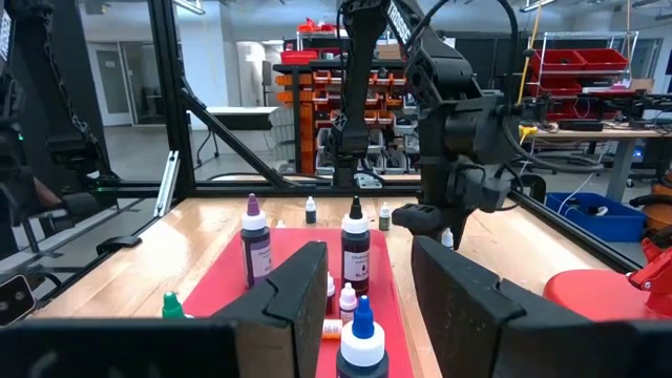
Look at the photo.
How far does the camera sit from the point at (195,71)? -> 4.30 m
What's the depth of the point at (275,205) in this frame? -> 0.71 m
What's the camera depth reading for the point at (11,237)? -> 1.97 m
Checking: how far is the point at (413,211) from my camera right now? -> 0.42 m
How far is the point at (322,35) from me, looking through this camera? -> 2.87 m
